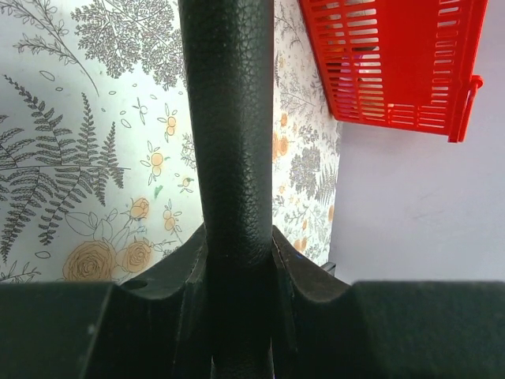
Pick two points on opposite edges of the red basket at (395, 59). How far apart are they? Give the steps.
True span ≈ 23.0 cm
Edge pixels: (319, 71), (472, 71)
Span in the image = 472 - 319 = 153 px
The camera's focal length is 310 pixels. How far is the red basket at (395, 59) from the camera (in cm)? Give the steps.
Distance = focal length * true span / span in the image = 310 * 23.0 / 153 = 46.6 cm
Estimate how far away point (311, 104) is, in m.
0.557
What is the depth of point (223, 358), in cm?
10.8
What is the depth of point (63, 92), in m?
0.191
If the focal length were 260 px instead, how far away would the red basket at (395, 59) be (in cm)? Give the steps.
Distance = focal length * true span / span in the image = 260 * 23.0 / 153 = 39.1 cm
